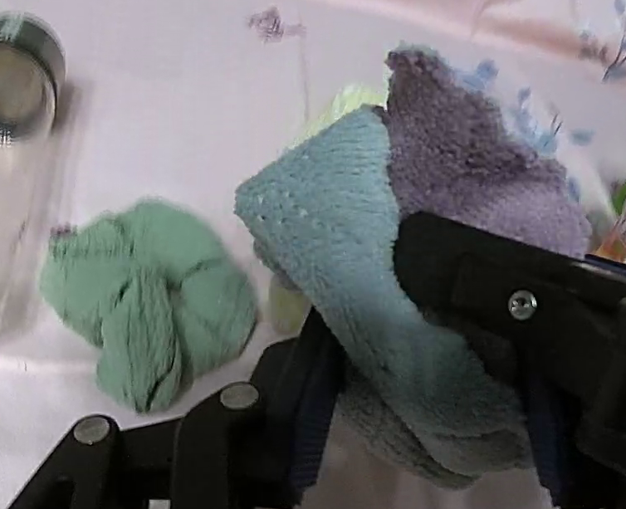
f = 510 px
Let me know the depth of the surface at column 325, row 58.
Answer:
15.7 in
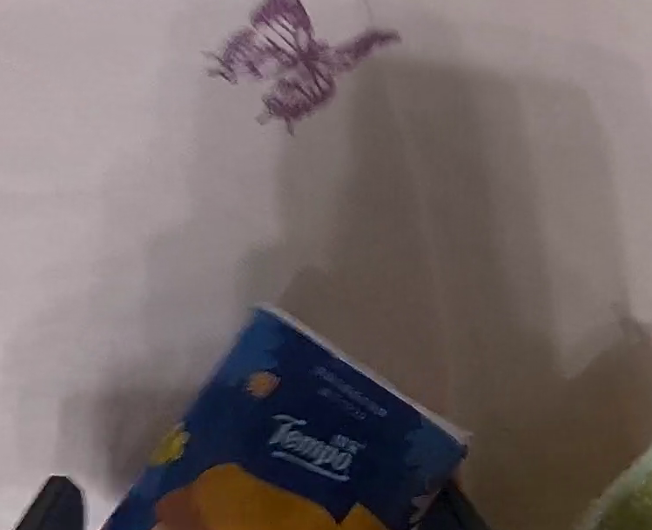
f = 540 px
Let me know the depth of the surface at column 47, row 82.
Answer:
6.1 in
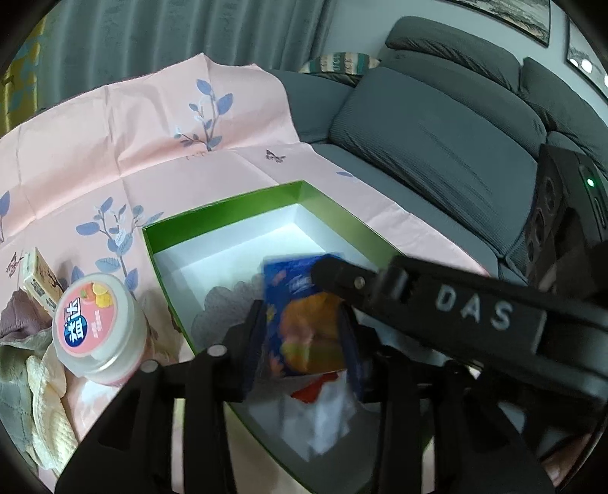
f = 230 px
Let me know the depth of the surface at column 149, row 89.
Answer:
13.1 in
